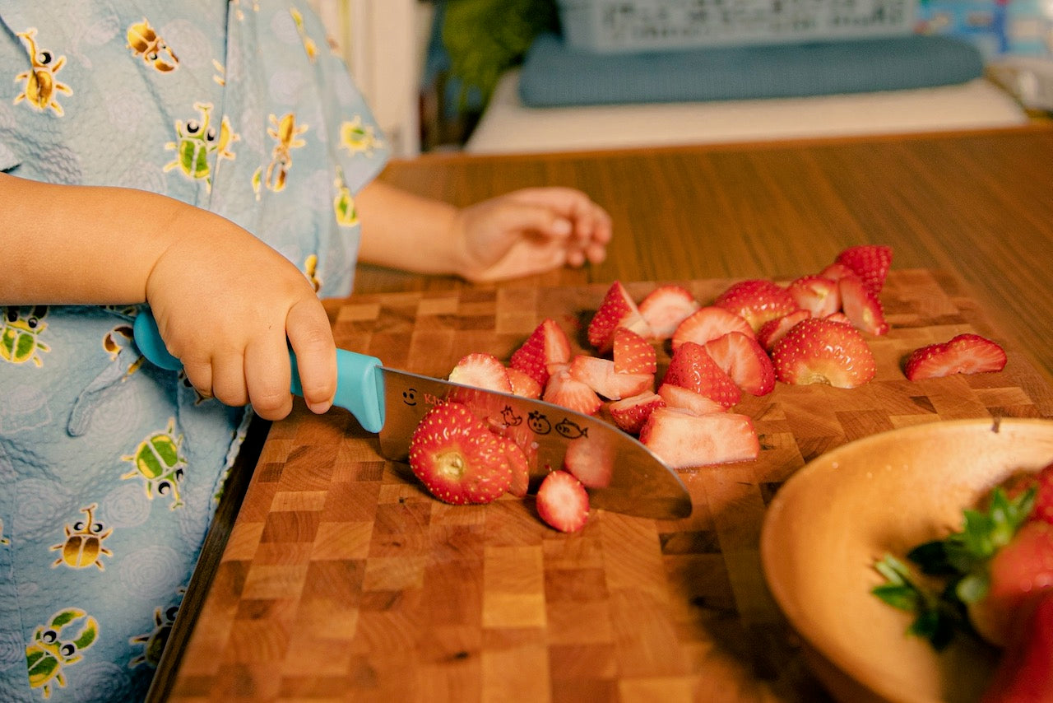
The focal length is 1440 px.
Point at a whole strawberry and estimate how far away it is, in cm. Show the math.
Location: (459, 455)
Edge pixels: (421, 418), (498, 495)
Size in the image = sqrt((498 - 421)**2 + (495 - 418)**2) = 109 px
Real size ~ 3.8 cm
Depth = focal length * real size / size in the image = 1440 * 3.8 / 109 = 50.2 cm
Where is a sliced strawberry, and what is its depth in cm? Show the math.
Location: (699, 437)
Edge pixels: (640, 435), (759, 442)
Size in the image = sqrt((759 - 640)**2 + (442 - 435)**2) = 119 px
Real size ~ 4.3 cm
Depth = focal length * real size / size in the image = 1440 * 4.3 / 119 = 52.0 cm
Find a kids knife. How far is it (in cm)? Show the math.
Location: (517, 416)
Edge pixels: (138, 323), (685, 491)
Size in the image = sqrt((685 - 138)**2 + (491 - 323)**2) = 572 px
Real size ~ 20.2 cm
Depth = focal length * real size / size in the image = 1440 * 20.2 / 572 = 50.9 cm
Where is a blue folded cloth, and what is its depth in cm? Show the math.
Location: (744, 72)
Edge pixels: (519, 78), (981, 62)
Size in the image = sqrt((981 - 519)**2 + (78 - 62)**2) = 462 px
Real size ~ 35.6 cm
Depth = focal length * real size / size in the image = 1440 * 35.6 / 462 = 111.0 cm
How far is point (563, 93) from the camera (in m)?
1.12
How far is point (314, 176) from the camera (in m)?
0.70
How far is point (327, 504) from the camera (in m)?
0.52
